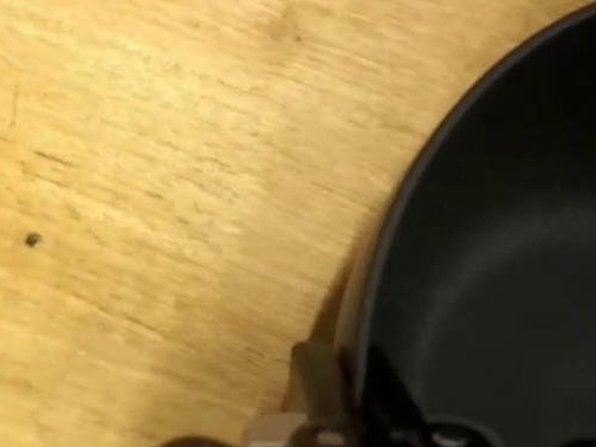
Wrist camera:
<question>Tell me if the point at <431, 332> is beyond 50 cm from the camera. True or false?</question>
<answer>False</answer>
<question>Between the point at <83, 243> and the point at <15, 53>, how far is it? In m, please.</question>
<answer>Approximately 0.059 m</answer>
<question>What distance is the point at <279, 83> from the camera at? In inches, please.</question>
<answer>Approximately 9.9 in</answer>
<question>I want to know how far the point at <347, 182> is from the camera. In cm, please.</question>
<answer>Approximately 24.8 cm</answer>
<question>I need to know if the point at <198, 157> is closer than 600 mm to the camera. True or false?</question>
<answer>True</answer>
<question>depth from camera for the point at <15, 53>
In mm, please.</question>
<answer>Approximately 249 mm</answer>
